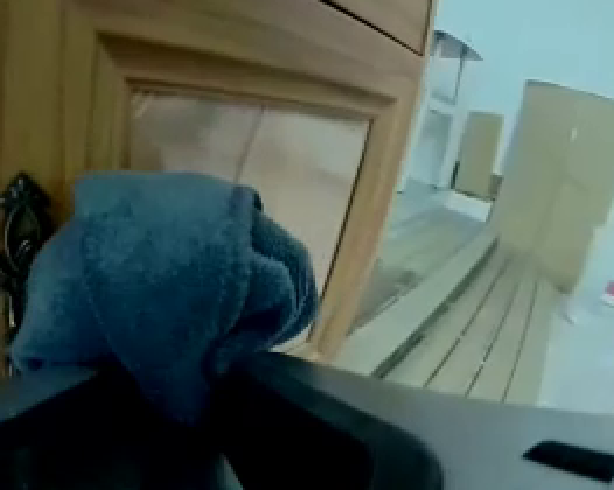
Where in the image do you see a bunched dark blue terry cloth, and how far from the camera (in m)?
(169,264), 0.08 m

